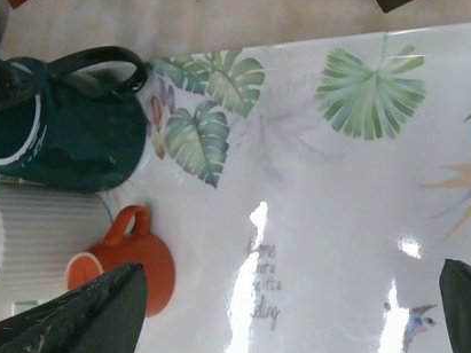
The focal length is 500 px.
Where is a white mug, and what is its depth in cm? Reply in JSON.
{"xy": [7, 232], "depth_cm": 31.6}
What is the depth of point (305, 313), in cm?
32.5
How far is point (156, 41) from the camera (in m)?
0.397
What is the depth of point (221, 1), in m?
0.375
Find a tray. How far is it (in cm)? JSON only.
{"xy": [368, 155], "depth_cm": 31.6}
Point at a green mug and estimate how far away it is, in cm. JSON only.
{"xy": [61, 140], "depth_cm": 32.6}
